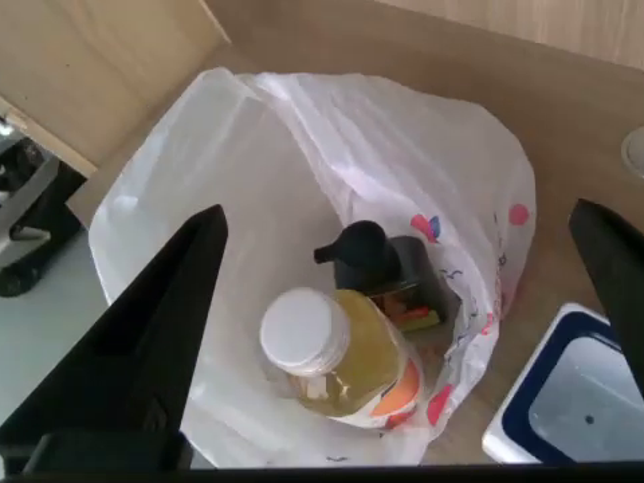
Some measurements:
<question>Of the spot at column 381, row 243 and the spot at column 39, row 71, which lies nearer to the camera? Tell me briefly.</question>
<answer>It looks like the spot at column 381, row 243 is nearer.</answer>
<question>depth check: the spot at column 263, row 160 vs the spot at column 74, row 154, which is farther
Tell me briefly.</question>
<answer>The spot at column 74, row 154 is farther.</answer>
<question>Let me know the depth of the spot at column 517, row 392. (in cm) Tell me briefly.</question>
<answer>Looks like 26.1 centimetres.</answer>
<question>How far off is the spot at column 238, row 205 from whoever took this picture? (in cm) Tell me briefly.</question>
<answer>It's about 40.9 centimetres away.</answer>
